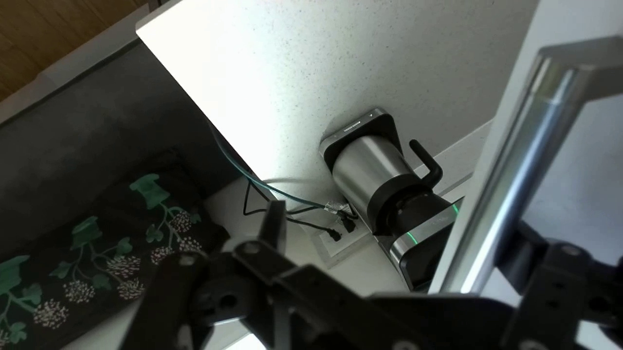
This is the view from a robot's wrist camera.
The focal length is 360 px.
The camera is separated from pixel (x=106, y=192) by 41.6 inches.
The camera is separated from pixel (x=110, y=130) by 37.9 inches.
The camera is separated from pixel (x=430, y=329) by 3.3 inches.
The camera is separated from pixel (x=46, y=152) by 37.1 inches.
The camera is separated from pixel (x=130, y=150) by 40.0 inches.
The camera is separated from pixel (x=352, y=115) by 29.8 inches.
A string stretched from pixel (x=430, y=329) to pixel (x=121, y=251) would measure 42.2 inches.
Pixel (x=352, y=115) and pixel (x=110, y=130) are 26.1 inches apart.
